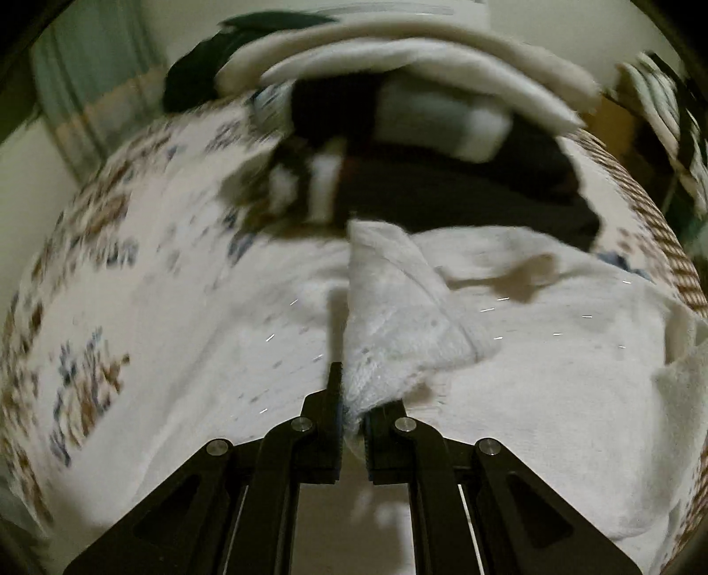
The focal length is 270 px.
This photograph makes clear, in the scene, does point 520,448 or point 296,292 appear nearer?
point 520,448

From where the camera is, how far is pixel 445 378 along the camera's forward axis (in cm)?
12.1

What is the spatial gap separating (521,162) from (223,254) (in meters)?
0.230

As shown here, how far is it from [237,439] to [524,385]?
14.8cm

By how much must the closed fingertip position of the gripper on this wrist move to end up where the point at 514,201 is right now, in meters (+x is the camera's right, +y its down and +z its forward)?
(0.118, -0.109, 0.038)

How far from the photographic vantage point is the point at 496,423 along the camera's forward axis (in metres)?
0.108

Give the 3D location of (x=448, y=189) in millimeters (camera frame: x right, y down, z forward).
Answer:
(66, -77, 169)

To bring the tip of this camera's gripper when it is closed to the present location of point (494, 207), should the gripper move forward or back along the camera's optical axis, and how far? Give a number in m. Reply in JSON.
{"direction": "forward", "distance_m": 0.038}

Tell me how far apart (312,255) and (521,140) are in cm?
17.1

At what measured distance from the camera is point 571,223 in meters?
0.160

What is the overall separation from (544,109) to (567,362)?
0.580 ft

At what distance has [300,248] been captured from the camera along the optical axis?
181 millimetres

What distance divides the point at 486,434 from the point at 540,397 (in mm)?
38

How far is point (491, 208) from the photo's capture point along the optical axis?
168mm

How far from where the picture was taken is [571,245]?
6.28 inches

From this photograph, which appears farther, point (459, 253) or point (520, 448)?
point (459, 253)

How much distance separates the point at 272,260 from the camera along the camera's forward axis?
17.8cm

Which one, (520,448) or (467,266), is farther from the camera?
(467,266)

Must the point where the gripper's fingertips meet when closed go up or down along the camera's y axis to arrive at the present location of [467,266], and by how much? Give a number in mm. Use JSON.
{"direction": "up", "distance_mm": 58}

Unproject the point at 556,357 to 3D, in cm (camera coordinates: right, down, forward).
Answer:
(11.7, 3.3, 12.3)

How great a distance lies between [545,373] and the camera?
11.9cm

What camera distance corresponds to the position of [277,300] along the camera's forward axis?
0.523 ft

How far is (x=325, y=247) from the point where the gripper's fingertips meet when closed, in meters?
0.090

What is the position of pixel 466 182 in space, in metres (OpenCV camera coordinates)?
(0.080, -0.083, 0.168)

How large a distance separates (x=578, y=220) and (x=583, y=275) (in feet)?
0.168
